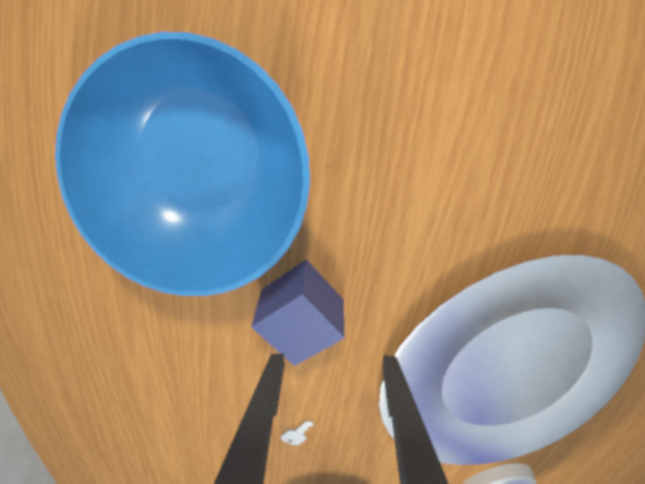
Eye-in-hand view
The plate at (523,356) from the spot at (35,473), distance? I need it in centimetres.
The vector from the plate at (523,356) to the spot at (35,473) has a length of 91.5 cm.

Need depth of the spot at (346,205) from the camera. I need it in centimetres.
The distance from the camera to the spot at (346,205) is 22.5 cm.

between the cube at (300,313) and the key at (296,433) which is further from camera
Of the cube at (300,313) and the key at (296,433), the more distant from the viewpoint is the key.

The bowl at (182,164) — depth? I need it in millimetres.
Looking through the camera, the bowl at (182,164) is about 212 mm away.

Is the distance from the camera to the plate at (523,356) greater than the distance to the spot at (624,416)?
No

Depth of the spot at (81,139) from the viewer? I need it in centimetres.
The distance between the lens and the spot at (81,139) is 17.7 cm.

